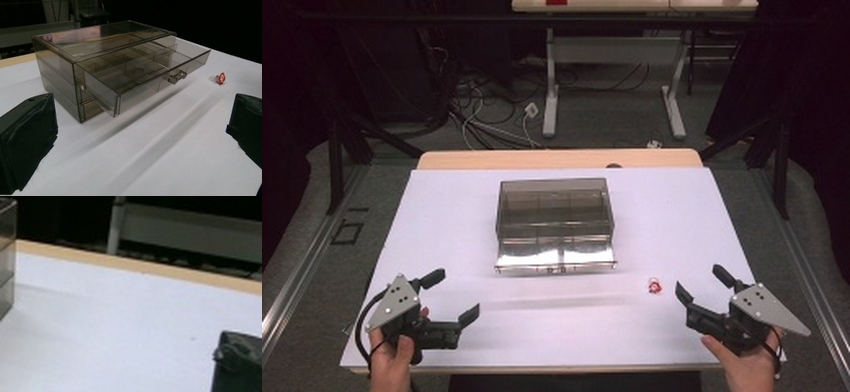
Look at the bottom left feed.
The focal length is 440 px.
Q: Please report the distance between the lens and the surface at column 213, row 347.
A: 1.3 feet.
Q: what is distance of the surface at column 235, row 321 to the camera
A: 1.5 feet.
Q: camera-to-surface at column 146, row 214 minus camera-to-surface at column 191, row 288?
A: 3.9 feet.
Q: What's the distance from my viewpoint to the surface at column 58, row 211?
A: 6.1 feet.
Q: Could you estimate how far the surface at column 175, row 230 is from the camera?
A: 5.6 feet.
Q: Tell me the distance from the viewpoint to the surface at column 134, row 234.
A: 5.7 feet.
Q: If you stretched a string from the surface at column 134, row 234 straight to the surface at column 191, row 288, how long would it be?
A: 4.1 feet.
